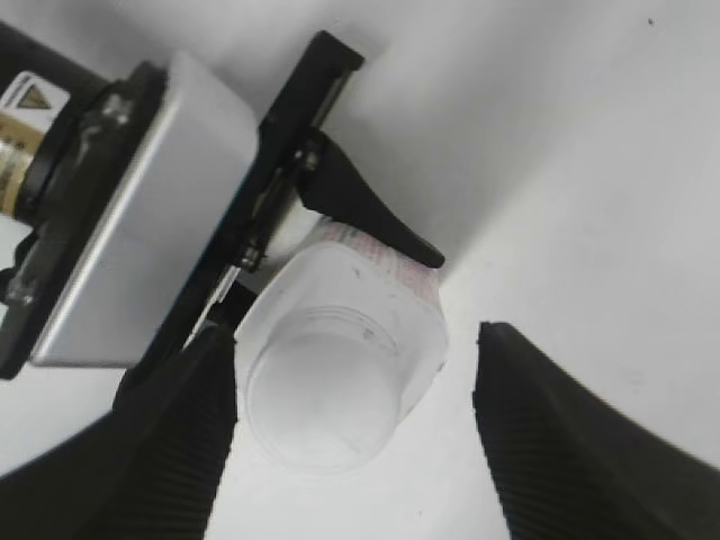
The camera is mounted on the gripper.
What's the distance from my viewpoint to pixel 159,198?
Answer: Looks like 11.2 cm.
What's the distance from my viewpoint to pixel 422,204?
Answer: Looks like 24.7 cm.
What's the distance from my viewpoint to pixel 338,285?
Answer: Looks like 15.2 cm.
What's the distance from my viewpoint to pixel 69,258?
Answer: Looks like 11.4 cm.
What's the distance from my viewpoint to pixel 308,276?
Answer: Looks like 15.4 cm.
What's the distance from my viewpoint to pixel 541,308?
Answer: Looks like 25.1 cm.
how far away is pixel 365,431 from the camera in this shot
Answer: Around 13.2 cm.
